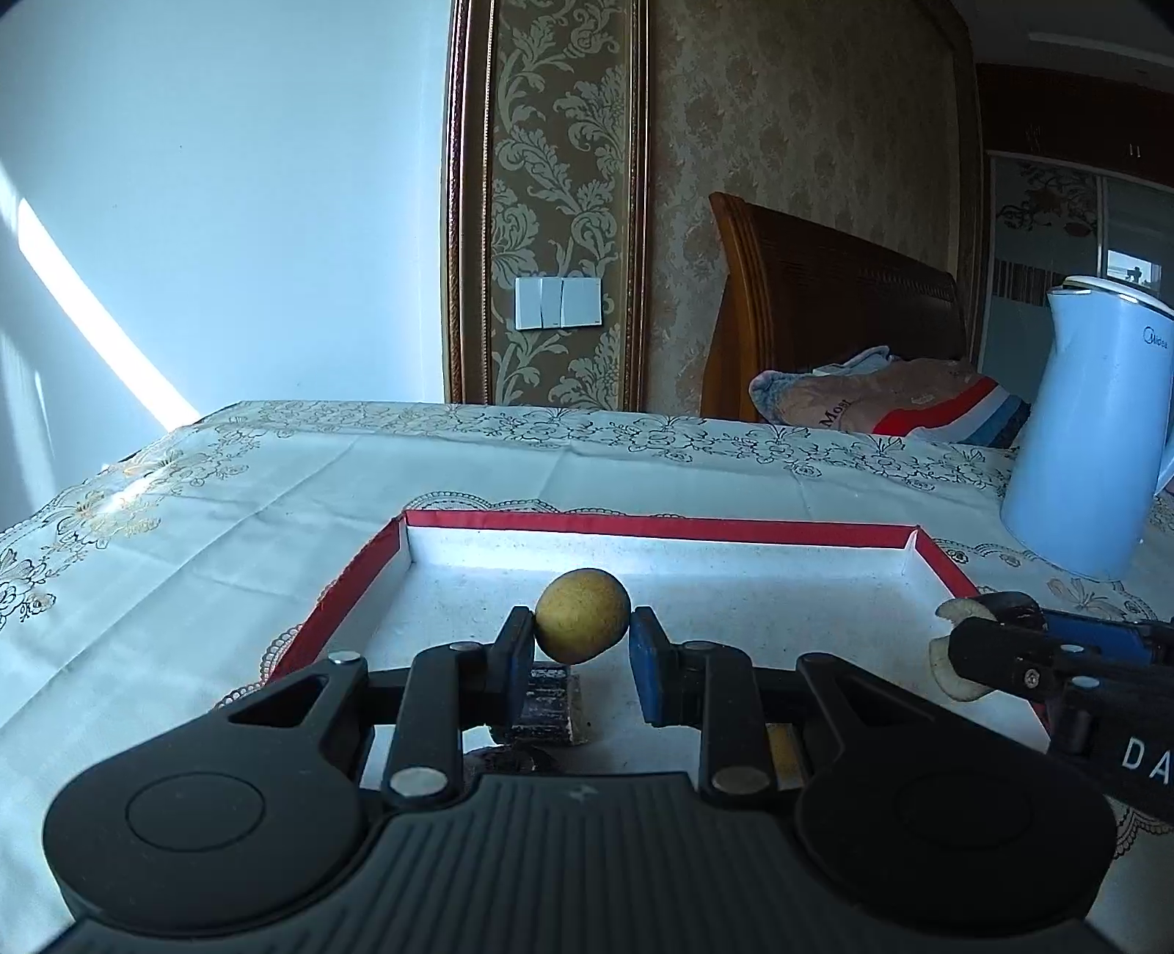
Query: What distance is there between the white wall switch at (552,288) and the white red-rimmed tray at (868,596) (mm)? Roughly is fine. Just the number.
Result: 770
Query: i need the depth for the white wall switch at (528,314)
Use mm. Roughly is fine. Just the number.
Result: 896
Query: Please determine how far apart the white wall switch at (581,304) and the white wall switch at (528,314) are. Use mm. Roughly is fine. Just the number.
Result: 108
